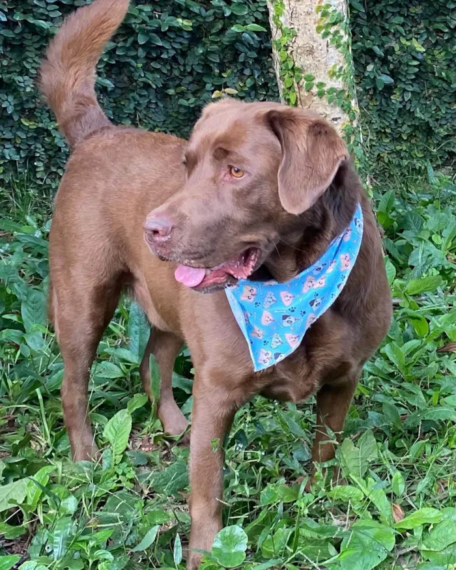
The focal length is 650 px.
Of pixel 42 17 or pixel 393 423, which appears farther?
pixel 42 17

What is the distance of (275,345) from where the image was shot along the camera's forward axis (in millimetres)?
2334

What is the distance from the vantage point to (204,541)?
8.35ft

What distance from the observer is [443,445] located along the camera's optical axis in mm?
3012

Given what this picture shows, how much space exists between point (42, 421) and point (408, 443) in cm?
184

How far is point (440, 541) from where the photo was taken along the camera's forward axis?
95.7 inches

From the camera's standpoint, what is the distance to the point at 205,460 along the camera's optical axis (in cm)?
253

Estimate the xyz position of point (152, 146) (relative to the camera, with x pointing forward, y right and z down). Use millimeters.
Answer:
(3117, -364, -663)

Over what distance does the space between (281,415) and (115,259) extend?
1.10 meters

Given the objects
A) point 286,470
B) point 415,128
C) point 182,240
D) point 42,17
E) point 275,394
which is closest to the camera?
point 182,240

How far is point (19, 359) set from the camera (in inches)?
148

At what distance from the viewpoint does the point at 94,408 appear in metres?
3.31

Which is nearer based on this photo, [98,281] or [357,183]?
[357,183]

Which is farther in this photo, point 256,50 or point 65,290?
point 256,50

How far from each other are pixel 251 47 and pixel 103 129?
8.75 ft

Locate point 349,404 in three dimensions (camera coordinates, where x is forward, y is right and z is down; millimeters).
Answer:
(2846, 532, 522)

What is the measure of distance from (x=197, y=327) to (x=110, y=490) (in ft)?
2.99

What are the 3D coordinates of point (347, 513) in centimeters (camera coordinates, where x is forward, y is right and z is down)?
(265, 49, 93)

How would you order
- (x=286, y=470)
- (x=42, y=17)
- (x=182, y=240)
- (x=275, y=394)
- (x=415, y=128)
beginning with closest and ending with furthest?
(x=182, y=240) < (x=275, y=394) < (x=286, y=470) < (x=42, y=17) < (x=415, y=128)

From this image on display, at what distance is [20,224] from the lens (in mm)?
4988

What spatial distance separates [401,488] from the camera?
8.88 feet

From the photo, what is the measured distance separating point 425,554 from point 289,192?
144 cm

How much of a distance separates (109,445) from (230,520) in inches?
32.2
